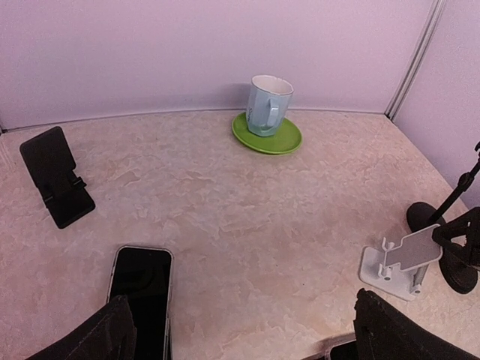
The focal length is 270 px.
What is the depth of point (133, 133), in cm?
49.6
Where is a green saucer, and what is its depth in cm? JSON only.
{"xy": [286, 142], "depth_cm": 54.5}
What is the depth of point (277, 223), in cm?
40.2
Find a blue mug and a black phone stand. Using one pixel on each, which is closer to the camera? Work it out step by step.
Blue mug: at (271, 119), depth ≈ 48.8 cm
Black phone stand: at (47, 155), depth ≈ 29.2 cm
Depths: 29.2 < 48.8
Answer: black phone stand
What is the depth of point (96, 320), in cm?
7.1
